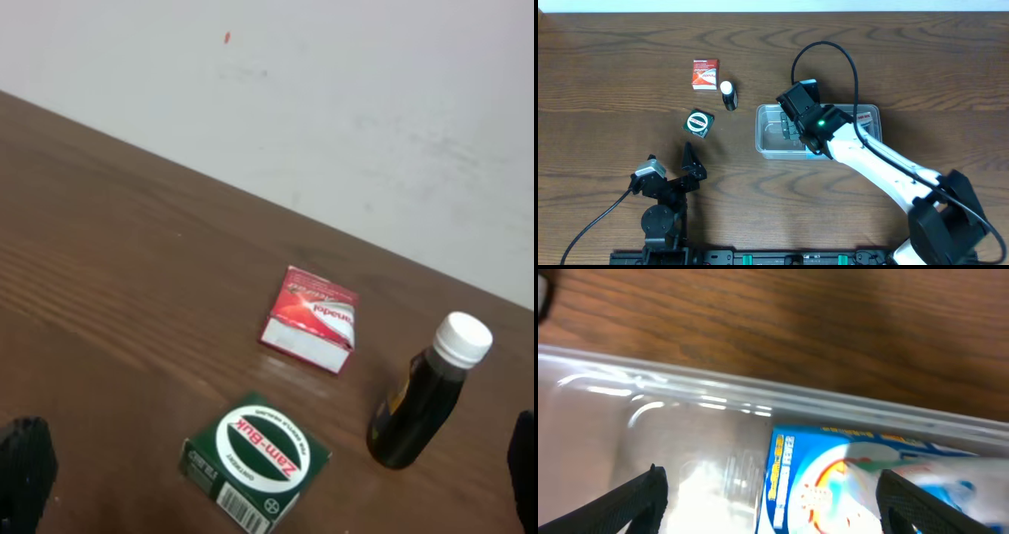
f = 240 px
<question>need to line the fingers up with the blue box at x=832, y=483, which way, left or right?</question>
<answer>right</answer>
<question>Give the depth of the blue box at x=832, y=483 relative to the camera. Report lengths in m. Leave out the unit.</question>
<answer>0.165</answer>
